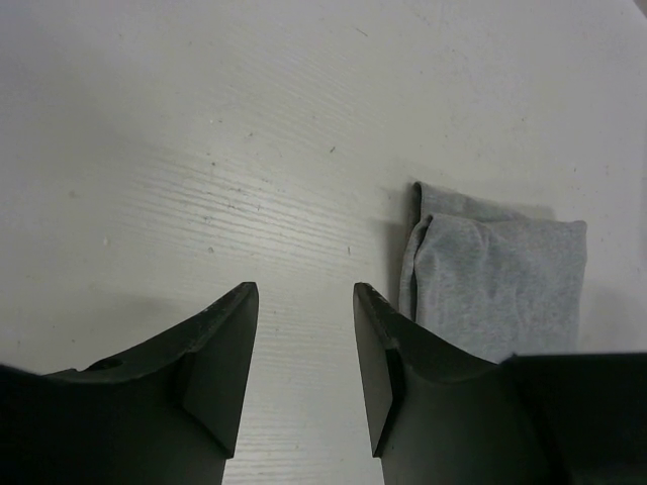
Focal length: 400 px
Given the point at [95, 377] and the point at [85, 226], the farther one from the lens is the point at [85, 226].
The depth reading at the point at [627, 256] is 47.2 centimeters.
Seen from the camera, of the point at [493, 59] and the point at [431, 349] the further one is the point at [493, 59].
